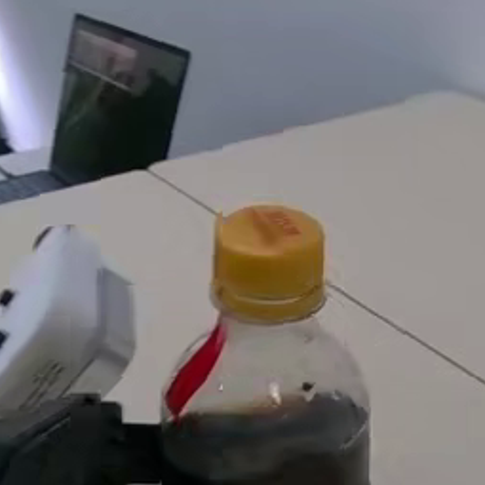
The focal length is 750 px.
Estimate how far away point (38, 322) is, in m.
0.179
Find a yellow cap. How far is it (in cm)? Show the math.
Position in the image: (269, 274)
Opposite edges: (268, 206), (268, 322)
Apparent size = 322 - 206 = 116 px
Real size ≈ 3.2 cm
Depth = focal length · real size / apparent size = 750 · 3.2 / 116 = 20.7 cm
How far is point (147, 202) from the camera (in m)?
0.593
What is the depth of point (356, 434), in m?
0.229
